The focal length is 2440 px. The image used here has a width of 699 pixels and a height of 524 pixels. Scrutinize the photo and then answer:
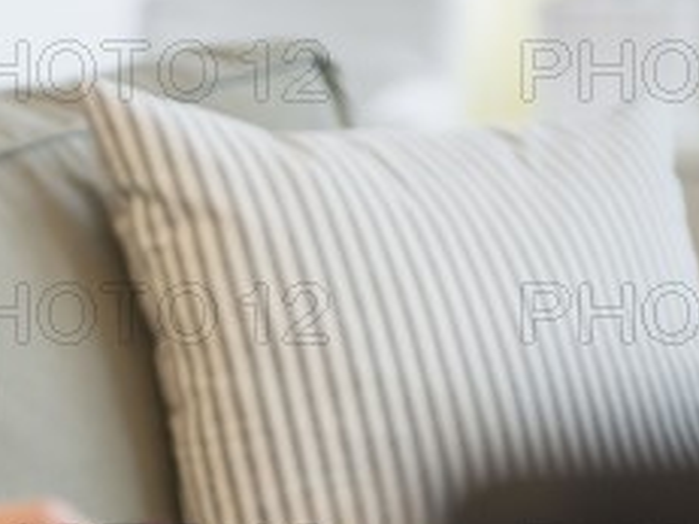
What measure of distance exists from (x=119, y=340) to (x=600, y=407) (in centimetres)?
34

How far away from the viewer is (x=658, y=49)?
12.6 ft

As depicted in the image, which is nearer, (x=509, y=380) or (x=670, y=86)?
(x=509, y=380)

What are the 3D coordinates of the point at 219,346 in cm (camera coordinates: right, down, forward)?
(-9, 6, 169)

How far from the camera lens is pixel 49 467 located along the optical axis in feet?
5.36

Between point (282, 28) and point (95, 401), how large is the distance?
222 cm

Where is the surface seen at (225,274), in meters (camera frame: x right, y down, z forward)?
(-0.09, 0.01, 1.69)

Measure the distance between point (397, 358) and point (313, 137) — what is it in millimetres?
200

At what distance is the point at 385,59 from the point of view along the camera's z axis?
2.24 meters

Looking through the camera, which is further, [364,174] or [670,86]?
[670,86]

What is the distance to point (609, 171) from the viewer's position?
6.04ft

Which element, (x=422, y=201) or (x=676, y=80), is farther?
(x=676, y=80)

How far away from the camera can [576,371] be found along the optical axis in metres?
1.71

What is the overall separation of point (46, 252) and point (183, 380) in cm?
13

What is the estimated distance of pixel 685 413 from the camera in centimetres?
173

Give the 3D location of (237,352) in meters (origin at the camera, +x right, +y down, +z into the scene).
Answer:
(-0.08, 0.06, 1.68)

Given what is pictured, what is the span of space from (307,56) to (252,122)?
99 millimetres

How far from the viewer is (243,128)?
178 centimetres

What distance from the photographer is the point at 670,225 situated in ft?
6.09

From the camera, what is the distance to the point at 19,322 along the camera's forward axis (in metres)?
1.67

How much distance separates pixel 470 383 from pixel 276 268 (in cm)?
16
